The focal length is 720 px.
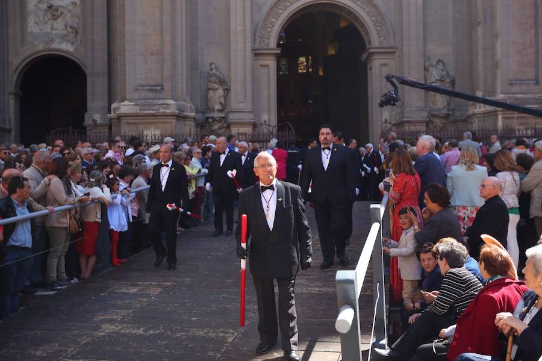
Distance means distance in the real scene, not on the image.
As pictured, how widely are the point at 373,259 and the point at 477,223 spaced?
101 inches

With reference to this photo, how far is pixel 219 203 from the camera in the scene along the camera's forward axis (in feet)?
45.3

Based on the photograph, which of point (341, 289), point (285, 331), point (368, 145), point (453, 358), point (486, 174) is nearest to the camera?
point (341, 289)

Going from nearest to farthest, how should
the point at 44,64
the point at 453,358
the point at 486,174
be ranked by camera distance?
the point at 453,358 < the point at 486,174 < the point at 44,64

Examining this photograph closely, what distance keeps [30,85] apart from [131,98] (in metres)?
9.94

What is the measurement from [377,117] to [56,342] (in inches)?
809

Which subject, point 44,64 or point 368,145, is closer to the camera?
point 368,145

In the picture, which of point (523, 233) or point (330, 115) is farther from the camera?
point (330, 115)

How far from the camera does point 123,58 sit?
26.0 m

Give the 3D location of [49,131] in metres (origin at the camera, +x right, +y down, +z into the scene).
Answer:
(-10.16, -2.25, 32.84)

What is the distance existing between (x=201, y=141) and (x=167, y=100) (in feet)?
8.13

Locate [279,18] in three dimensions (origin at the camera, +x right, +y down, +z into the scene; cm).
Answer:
(33, -608, 2688)

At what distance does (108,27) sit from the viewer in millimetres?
26906

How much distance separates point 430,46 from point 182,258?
57.5 feet

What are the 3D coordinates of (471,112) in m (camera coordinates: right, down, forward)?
(7.05, -2.40, 25.09)

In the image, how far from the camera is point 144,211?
1264 cm

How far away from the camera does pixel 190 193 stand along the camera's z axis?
15.0 meters

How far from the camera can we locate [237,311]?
857cm

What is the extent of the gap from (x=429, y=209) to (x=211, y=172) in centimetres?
661

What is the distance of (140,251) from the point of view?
12.7 meters

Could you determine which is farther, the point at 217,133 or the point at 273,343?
the point at 217,133

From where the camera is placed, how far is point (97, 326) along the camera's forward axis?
801cm

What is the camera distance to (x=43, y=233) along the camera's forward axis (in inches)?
377
